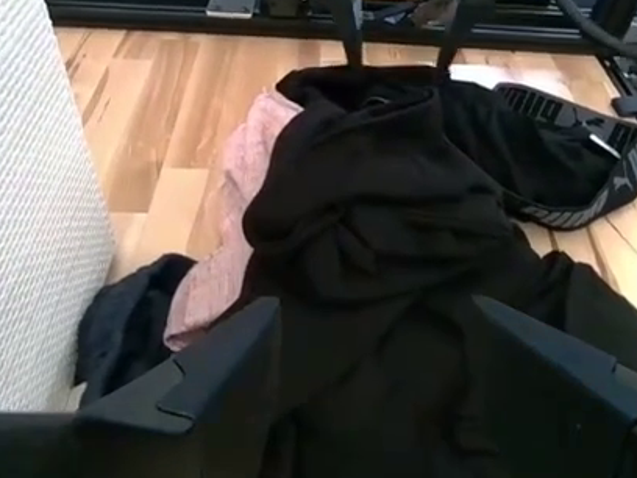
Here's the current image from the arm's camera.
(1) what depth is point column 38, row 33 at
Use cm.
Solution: Approximately 22.5 cm.
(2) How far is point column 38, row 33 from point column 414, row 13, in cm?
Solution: Approximately 44.8 cm.
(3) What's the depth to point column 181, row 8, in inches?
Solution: Approximately 23.1 in.
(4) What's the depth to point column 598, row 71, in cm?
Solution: Approximately 56.7 cm.
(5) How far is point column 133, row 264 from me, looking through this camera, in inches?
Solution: Approximately 14.3 in.
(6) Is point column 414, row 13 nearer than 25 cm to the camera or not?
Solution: Nope.
